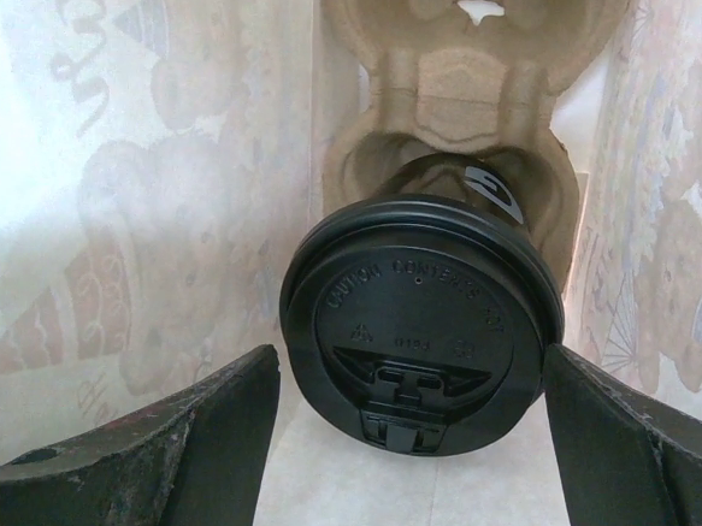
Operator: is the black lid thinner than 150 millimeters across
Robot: Yes
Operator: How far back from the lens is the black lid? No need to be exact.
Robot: 133 millimeters
